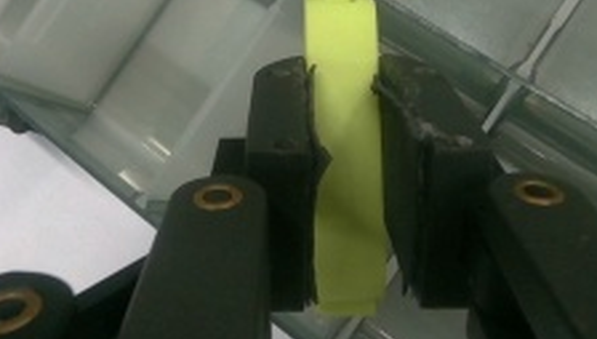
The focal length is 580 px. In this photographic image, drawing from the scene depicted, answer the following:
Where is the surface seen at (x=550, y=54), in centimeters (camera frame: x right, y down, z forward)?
(6.4, -2.9, 14.6)

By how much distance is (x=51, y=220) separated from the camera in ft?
0.564

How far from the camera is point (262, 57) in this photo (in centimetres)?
12.9

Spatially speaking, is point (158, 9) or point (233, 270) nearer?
point (233, 270)

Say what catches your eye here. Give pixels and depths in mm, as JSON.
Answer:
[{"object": "yellow-green plastic clip", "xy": [345, 121], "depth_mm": 95}]

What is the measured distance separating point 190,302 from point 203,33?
0.393 feet

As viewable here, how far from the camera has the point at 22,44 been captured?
13.4 centimetres

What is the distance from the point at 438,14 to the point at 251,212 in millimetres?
102

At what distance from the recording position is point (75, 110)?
0.162 meters

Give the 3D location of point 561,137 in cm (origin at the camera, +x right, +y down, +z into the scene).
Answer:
(6.2, -0.8, 13.6)

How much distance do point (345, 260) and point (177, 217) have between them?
0.034 metres

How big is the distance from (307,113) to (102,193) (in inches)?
4.03

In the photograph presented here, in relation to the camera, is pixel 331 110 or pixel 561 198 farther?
pixel 331 110

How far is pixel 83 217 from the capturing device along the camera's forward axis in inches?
6.68

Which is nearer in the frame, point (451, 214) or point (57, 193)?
point (451, 214)

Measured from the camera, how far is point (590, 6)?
0.472 ft

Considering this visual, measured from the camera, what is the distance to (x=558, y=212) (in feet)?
0.232

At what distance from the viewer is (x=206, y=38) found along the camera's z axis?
0.165m
